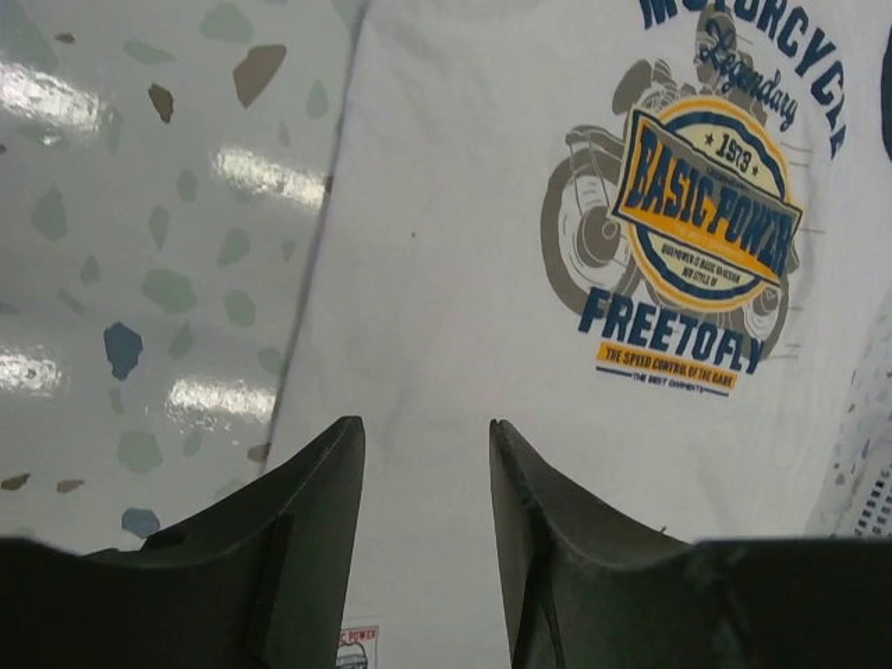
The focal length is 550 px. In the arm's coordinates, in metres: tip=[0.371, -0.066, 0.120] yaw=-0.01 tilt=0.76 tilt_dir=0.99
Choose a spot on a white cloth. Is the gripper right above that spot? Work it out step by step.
White cloth: pixel (481, 215)
Going straight down, the gripper lands at: (322, 345)
Offset right in the image ≈ 0.080 m
Offset up in the image ≈ 0.057 m
Image right, in the arm's axes = (cos(yaw), sin(yaw)) = (cos(-0.01), sin(-0.01)) = (1.000, -0.010)
Image up, in the arm's axes = (-sin(yaw), cos(yaw)) = (0.010, 1.000)
Move = offset right · image right + offset up · image up = 0.080 · (1.000, -0.010) + 0.057 · (0.010, 1.000) = (0.081, 0.056) m
New position = tip + move = (0.371, -0.066) + (0.081, 0.056) = (0.452, -0.010) m
Distance to move = √(0.081² + 0.056²) = 0.098 m
Lined up (within 0.02 m)? 0.098 ≥ 0.02, so no
